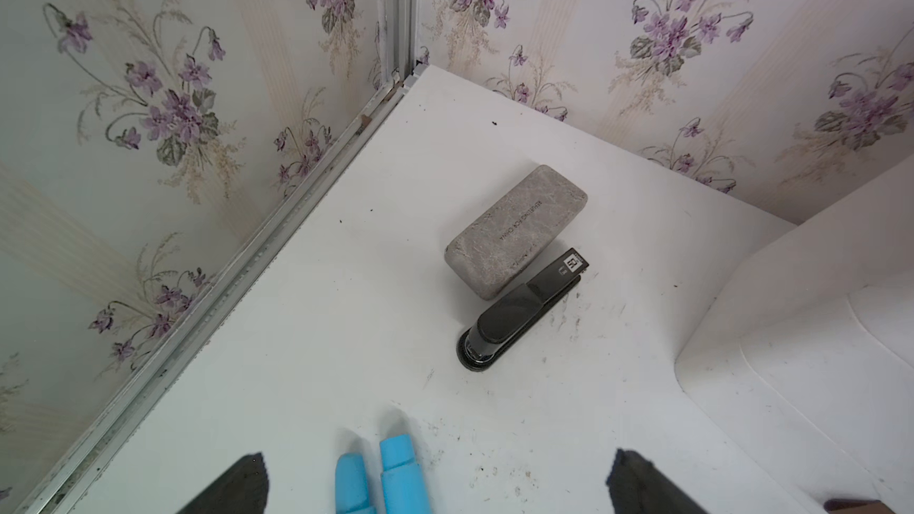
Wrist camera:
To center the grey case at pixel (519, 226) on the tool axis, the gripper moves 8 cm right and 4 cm down.
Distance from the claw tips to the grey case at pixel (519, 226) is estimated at 29 cm.
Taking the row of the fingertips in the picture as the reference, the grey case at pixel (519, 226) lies above it.
